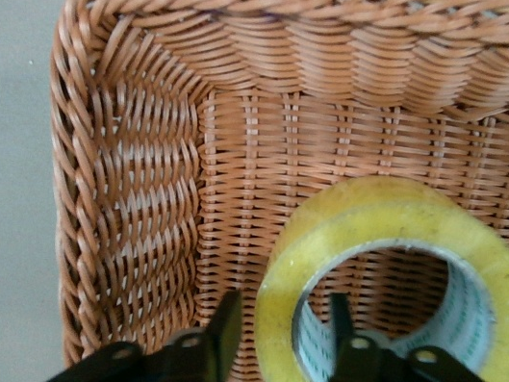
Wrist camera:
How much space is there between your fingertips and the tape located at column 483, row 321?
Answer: approx. 8.5 centimetres
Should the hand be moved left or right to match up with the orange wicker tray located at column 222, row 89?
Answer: left
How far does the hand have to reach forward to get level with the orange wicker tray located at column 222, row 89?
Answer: approx. 2.5 centimetres
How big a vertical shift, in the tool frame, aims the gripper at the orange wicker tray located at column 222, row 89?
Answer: up 10.7 centimetres
